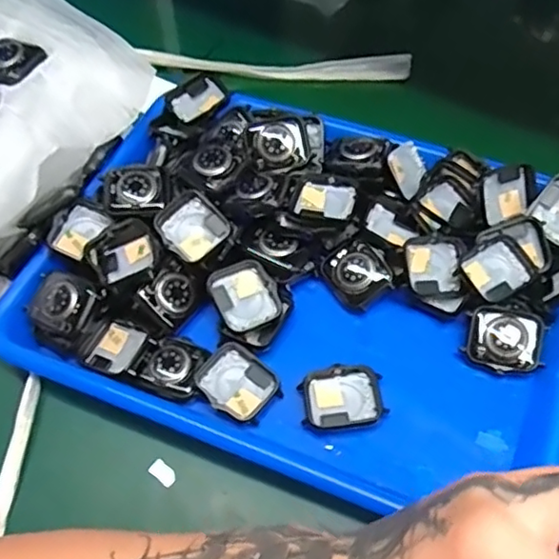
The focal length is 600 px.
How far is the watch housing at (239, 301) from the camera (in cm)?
37.2
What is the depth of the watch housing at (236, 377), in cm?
35.2
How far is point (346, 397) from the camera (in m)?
0.345
